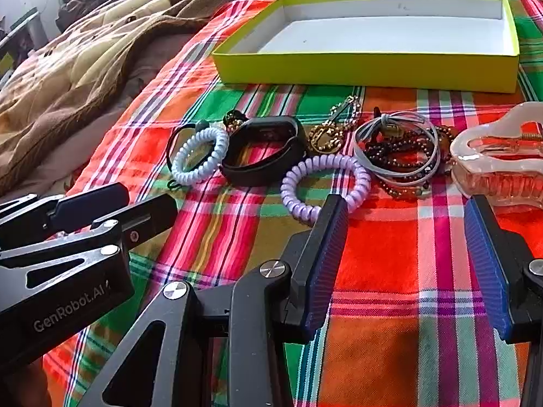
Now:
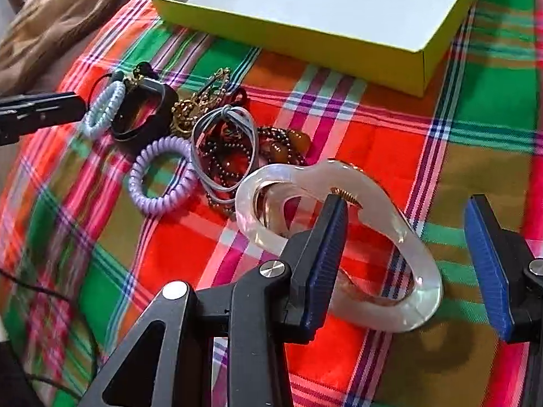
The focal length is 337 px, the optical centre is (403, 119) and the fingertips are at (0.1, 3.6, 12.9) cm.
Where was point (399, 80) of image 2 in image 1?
[499, 83]
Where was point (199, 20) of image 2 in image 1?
[283, 69]
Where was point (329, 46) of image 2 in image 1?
[445, 66]
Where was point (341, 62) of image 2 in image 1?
[444, 82]
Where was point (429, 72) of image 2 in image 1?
[516, 75]
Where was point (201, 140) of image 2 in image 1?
[364, 147]
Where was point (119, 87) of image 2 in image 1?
[220, 131]
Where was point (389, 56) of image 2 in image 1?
[495, 64]
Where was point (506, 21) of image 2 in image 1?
[532, 45]
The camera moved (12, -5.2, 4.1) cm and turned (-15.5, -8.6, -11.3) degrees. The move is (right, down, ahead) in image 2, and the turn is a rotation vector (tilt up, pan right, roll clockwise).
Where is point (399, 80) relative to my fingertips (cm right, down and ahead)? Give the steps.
Same point in image 1: (499, 83)
Lens distortion: small
Corrected for the turn = (499, 83) rotated by (15.5, 8.6, 11.3) degrees = (580, 9)
Shift in x = 580 - 399 = 181 px
Pixels from centre = 580 - 403 = 177 px
Depth = (focal length * move right - pixels from centre * move ahead) / shift = (337 * 12 - 177 * 4.1) / 181 = (4044 - 725.7) / 181 = 3318.3 / 181 = 18.3 cm
Right of the camera = (x - centre x) * depth / focal length = (399 - 403) * 18.3 / 337 = -0.2 cm
Down from the camera = (y - centre y) * depth / focal length = (80 - 119) * 18.3 / 337 = -2.1 cm
Offset = (right, down, depth) - fingertips = (-0.2, -2.1, 18.3) - (0.1, 3.6, 12.9) = (-0.3, -5.7, 5.4) cm
Between the fingers? no
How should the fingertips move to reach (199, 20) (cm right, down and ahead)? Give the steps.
Same point in image 1: (283, 69)
Lens distortion: too large to triangulate
Depth: about 21.6 cm
Right of the camera: about -15.7 cm
Down from the camera: about -7.6 cm
Offset = (right, down, depth) - fingertips = (-15.7, -7.6, 21.6) - (0.1, 3.6, 12.9) = (-15.8, -11.2, 8.7) cm
Between the fingers? no
